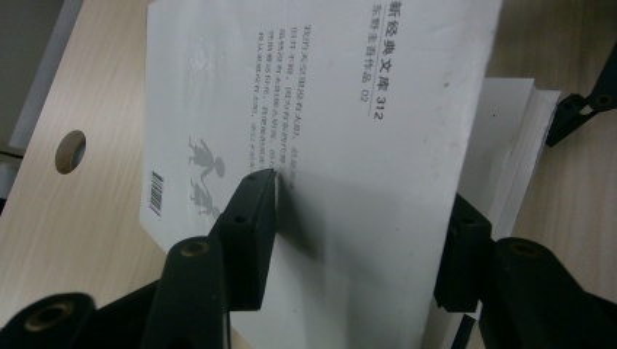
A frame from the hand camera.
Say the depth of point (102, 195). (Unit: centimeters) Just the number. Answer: 30.1
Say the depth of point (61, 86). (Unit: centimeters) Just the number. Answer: 37.7
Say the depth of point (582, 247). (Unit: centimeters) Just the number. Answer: 15.7
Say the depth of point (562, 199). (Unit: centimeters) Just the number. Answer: 16.5
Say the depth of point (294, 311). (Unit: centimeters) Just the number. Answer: 11.0
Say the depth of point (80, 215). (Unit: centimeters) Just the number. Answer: 30.6
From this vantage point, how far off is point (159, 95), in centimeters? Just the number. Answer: 20.1
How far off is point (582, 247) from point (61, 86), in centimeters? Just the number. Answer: 50.7
